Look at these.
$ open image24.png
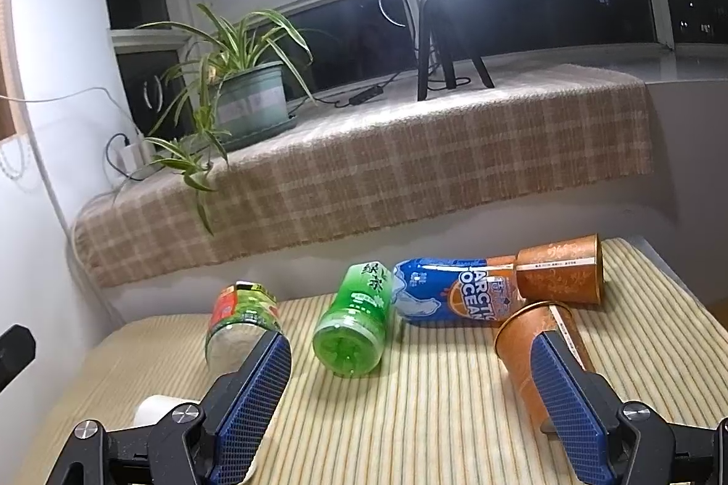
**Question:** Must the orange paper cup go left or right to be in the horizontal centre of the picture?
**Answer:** Left.

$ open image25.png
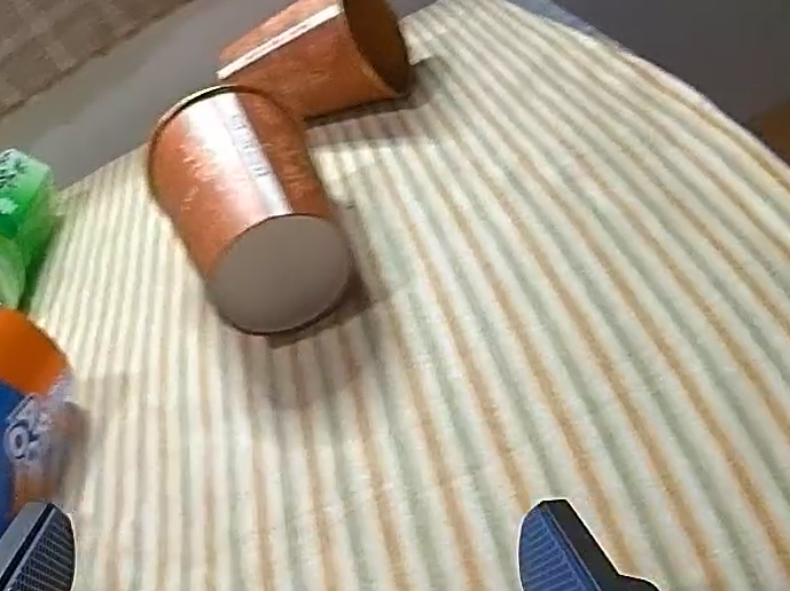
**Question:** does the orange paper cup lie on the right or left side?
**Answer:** Left.

